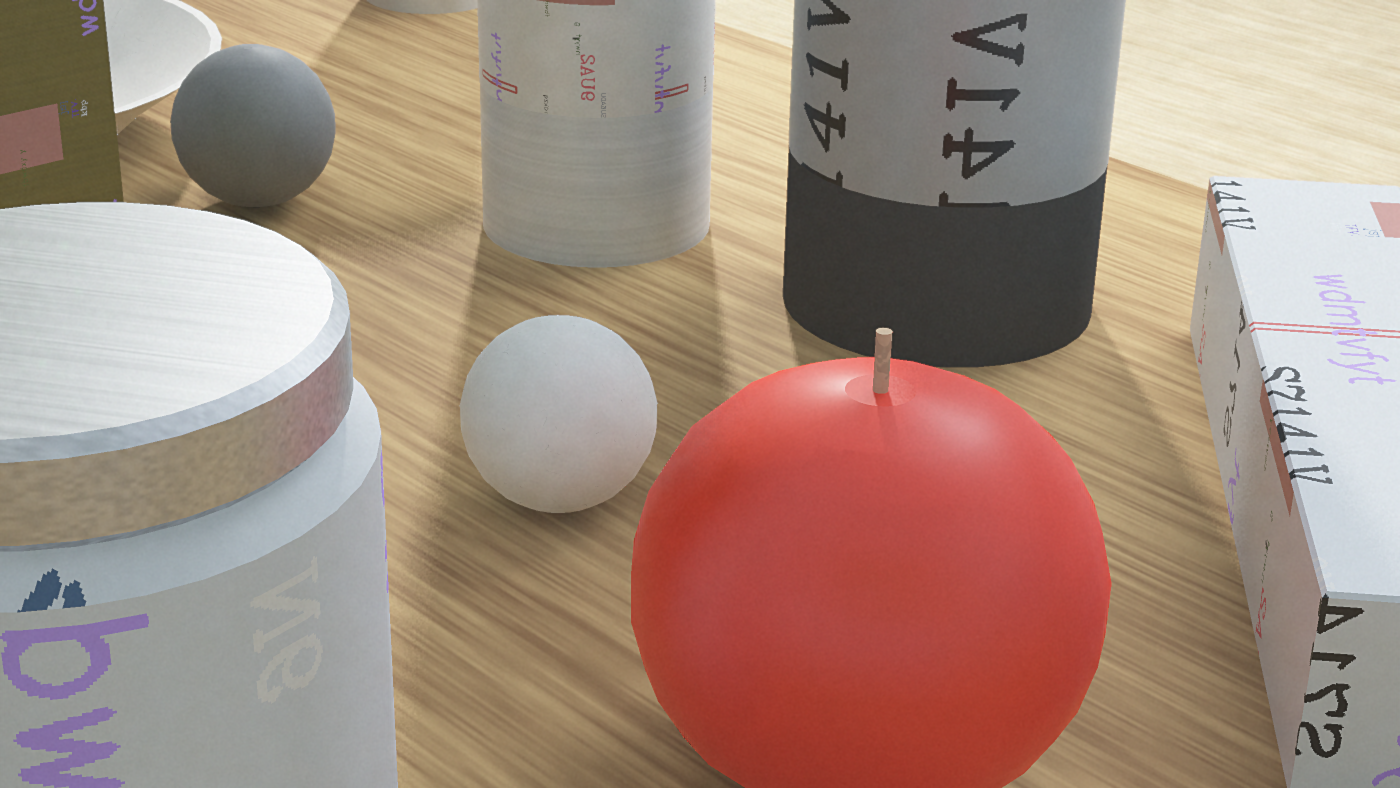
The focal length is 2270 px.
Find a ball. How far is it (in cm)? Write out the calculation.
Location: (558, 413)
Edges: (558, 315), (558, 512)
Size in pixels = 512 - 315 = 197 px
Real size ~ 3.9 cm
Depth = focal length * real size / size in pixels = 2270 * 3.9 / 197 = 44.9 cm
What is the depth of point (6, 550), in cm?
26.7
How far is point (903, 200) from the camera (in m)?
0.511
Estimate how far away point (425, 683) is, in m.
0.407
